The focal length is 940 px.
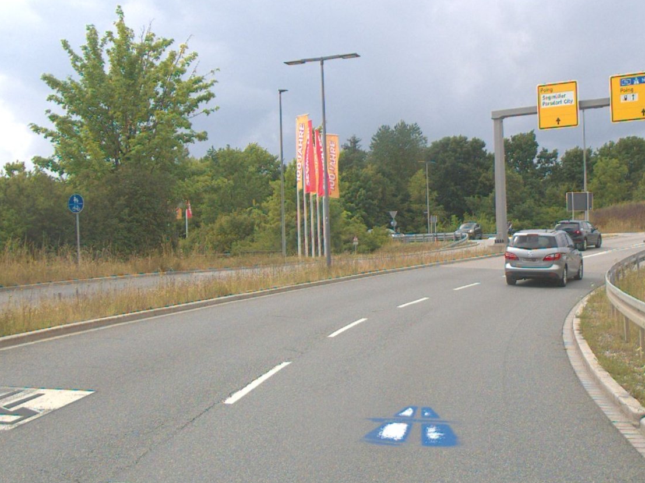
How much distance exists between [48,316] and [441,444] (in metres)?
10.1

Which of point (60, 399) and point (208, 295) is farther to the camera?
point (208, 295)

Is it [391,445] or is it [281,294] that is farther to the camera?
[281,294]

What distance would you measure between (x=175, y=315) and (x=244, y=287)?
6.22m

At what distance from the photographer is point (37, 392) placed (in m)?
9.19

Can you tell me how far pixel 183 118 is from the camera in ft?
134

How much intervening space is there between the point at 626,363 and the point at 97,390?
611cm

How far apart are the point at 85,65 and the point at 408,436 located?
120 ft

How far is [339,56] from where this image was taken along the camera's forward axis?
30.5 metres

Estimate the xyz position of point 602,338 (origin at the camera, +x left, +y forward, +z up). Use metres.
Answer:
(-4.20, 14.00, -1.40)

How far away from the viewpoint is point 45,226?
34.0 m

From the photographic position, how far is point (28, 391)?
30.3ft

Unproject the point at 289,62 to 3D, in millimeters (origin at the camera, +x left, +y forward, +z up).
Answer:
(1094, 31285, 5669)

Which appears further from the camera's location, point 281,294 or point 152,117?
point 152,117

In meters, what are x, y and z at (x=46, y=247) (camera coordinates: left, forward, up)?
(10.15, 35.06, -0.22)

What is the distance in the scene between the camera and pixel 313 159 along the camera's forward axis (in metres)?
55.4

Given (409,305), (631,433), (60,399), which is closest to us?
(631,433)

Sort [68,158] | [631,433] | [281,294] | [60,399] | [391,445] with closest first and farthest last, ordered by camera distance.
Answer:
[391,445]
[631,433]
[60,399]
[281,294]
[68,158]

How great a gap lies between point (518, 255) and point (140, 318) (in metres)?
13.5

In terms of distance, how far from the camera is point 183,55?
40.3m

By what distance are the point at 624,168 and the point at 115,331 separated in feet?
26.2

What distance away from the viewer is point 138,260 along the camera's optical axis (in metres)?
33.2

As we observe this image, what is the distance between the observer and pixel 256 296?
889 inches
